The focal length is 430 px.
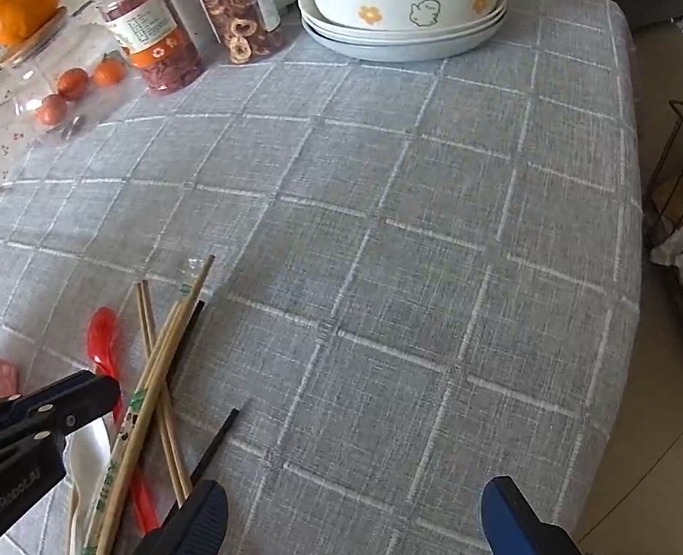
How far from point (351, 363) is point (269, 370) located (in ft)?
0.143

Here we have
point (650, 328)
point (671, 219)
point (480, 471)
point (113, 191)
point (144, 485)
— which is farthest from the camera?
point (650, 328)

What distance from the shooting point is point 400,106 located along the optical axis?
0.957 ft

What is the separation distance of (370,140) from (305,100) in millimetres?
72

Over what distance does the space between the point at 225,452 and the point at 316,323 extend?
0.082m

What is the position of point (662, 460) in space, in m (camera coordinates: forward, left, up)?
(0.359, -0.367, -0.185)

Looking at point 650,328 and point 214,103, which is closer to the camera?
point 214,103

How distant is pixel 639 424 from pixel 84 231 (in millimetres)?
581

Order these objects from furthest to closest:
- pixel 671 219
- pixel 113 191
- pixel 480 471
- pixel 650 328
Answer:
pixel 650 328, pixel 671 219, pixel 113 191, pixel 480 471

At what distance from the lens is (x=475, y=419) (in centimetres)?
18.8

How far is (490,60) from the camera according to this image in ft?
1.001

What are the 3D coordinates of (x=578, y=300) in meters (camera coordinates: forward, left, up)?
(0.205, -0.125, -0.007)

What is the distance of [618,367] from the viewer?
0.611ft

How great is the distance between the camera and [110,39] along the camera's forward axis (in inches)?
14.69

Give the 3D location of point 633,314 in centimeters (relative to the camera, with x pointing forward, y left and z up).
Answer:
(19.8, -15.8, -1.2)

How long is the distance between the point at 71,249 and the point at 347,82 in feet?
0.816

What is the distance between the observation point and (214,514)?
0.093m

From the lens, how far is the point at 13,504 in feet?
0.301

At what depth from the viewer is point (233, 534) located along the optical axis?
182 millimetres

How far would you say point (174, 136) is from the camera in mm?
327

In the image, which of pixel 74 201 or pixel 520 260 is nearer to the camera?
pixel 520 260

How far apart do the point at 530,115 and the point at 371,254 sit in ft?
0.515
